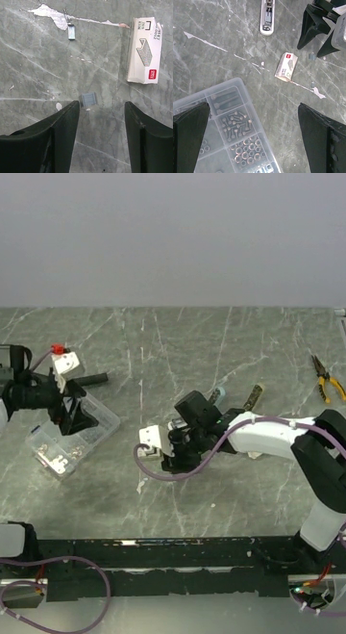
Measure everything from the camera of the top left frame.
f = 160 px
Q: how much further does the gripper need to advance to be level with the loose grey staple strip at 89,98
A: 8 mm
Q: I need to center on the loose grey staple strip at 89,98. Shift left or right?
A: left
